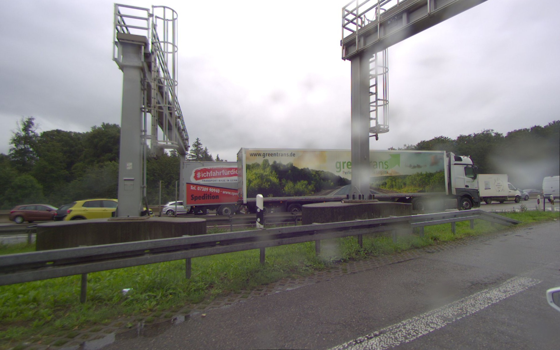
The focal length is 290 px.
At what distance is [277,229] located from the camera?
11.4 meters

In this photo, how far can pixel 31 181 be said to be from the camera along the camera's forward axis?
5988 centimetres

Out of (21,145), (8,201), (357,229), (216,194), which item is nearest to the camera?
(357,229)

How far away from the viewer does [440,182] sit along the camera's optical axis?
19.0 metres

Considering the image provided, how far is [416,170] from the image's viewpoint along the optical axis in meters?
18.5

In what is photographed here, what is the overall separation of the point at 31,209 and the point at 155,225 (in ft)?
74.1

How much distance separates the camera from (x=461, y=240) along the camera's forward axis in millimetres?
7635

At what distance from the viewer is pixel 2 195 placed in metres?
56.4

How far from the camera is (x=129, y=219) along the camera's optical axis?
8.41 m

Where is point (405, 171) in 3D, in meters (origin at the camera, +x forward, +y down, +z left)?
(18.31, -0.34, -7.85)

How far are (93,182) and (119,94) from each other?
7669 cm

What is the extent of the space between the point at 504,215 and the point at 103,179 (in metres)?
80.0

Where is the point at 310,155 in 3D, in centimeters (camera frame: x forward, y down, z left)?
(1667, -119, -162)

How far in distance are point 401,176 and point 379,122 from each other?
958cm

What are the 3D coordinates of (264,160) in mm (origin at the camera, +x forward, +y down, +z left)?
(15931, -880, 999)

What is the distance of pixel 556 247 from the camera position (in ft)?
22.1

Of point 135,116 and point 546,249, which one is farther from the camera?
point 135,116

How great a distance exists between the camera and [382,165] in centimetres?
1787

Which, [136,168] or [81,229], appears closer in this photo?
[81,229]

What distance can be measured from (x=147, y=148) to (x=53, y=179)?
89951mm

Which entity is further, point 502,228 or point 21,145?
point 21,145

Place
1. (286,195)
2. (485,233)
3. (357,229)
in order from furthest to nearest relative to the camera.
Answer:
(286,195), (485,233), (357,229)

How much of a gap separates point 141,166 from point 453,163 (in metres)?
19.1
